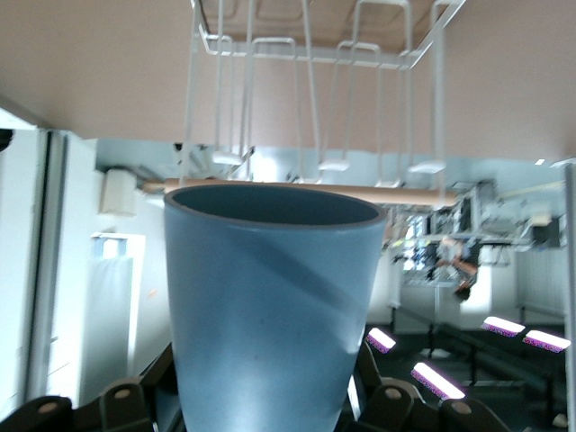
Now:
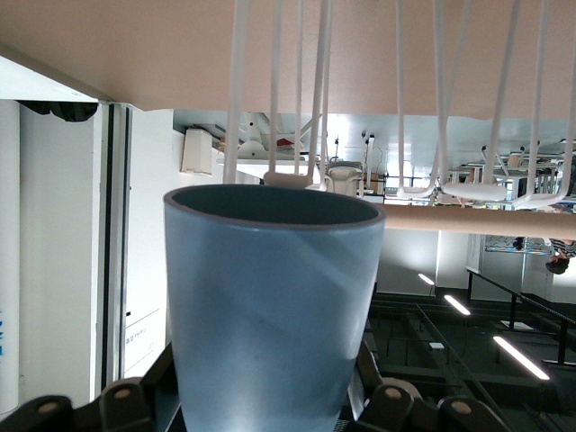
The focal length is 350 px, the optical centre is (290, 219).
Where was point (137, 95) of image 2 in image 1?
[78, 123]
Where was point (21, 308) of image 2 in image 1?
out of view
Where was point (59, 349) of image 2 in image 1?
out of view
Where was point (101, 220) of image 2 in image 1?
[32, 242]
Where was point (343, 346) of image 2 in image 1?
on the gripper
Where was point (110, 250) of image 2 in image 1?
[40, 272]
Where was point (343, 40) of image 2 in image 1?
[262, 85]
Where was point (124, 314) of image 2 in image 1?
[51, 341]
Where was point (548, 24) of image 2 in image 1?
[394, 85]
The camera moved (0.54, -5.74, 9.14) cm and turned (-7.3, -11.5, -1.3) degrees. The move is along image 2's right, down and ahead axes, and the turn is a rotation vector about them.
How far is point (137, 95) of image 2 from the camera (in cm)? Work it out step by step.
Same point in image 1: (78, 123)
Lens distortion: small
Corrected for the turn = (78, 123) rotated by (7.3, 11.5, 1.3) degrees = (161, 81)
Disparity in x = 161 - 137 = 24 px
Pixels from centre = 161 - 290 = -129 px
Depth = (focal length × move right - pixels from centre × move ahead) / disparity = (350 × 0.54 - (-129) × 9.14) / 24 = (189 - (-1179.06)) / 24 = 1368.06 / 24 = 57.0 cm
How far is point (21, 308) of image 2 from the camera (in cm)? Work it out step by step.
Same point in image 1: out of view, so can't triangulate
Depth ≈ 190.2 cm
